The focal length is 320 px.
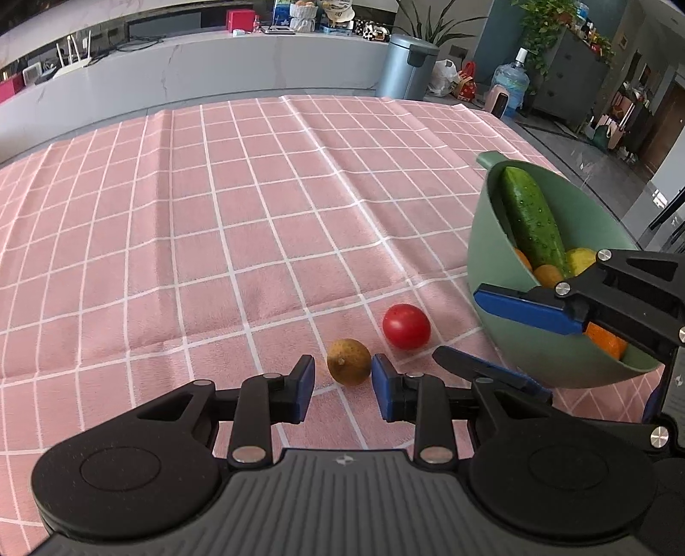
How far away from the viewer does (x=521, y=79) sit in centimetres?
162.9

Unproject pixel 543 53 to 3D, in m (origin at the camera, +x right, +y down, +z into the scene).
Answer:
(1.574, -1.815, 1.611)

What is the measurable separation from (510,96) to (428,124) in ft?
6.687

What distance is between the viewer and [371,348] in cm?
18.8

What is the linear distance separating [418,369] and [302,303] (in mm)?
83

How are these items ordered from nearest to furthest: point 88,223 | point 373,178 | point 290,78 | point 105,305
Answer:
1. point 105,305
2. point 88,223
3. point 373,178
4. point 290,78

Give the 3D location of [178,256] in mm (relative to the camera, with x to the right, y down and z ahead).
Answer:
(-115, -20, 202)

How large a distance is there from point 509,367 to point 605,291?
11.3 cm

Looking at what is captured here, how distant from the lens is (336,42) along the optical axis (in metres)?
1.242

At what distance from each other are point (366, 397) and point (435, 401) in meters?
0.092

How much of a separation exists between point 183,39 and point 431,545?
67.55 inches

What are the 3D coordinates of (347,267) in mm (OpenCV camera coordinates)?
(3, -12, 222)

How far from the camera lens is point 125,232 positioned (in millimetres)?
205

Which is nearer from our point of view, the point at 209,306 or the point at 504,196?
the point at 209,306

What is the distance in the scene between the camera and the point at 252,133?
0.314 metres

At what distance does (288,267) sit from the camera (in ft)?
0.700

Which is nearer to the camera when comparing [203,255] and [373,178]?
[203,255]

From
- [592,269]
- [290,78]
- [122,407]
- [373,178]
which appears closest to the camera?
[592,269]

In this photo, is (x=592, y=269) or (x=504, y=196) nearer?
(x=592, y=269)

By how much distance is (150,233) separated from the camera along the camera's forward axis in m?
0.208

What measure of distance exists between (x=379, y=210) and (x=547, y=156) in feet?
6.486

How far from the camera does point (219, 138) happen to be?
0.300 m

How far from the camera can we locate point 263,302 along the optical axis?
194 millimetres
